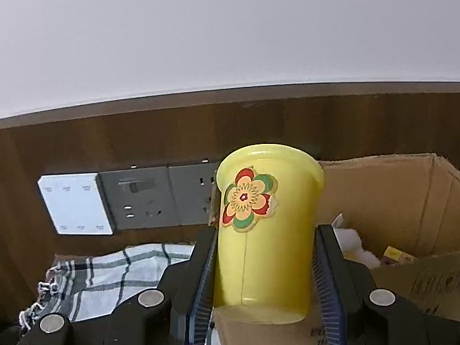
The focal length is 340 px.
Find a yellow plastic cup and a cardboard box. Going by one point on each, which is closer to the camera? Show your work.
Yellow plastic cup: at (270, 187), depth: about 10.8 cm
Cardboard box: at (417, 204), depth: about 34.9 cm
Comparison: 10.8 < 34.9
Closer: yellow plastic cup
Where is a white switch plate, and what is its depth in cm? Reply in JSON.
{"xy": [72, 197], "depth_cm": 36.2}
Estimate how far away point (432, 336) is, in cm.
6.1
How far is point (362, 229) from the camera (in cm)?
35.7
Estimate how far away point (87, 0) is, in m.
0.316
